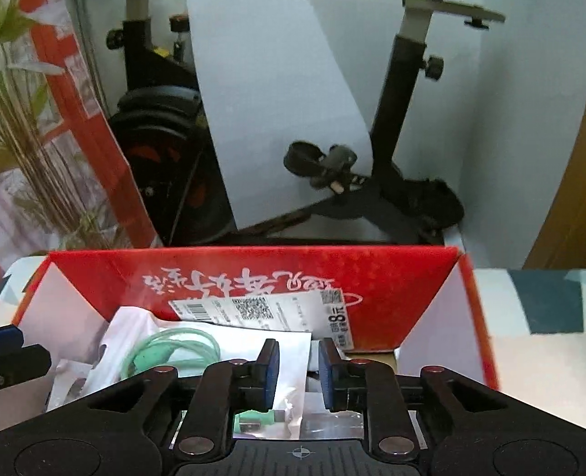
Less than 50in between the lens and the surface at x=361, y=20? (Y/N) Y
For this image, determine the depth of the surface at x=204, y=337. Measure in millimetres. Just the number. 240
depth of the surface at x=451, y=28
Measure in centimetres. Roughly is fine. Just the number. 74
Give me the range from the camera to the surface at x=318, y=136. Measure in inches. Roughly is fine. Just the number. 28
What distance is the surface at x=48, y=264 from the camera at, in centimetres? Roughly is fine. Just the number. 23
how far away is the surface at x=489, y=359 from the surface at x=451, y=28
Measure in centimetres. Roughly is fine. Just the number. 95
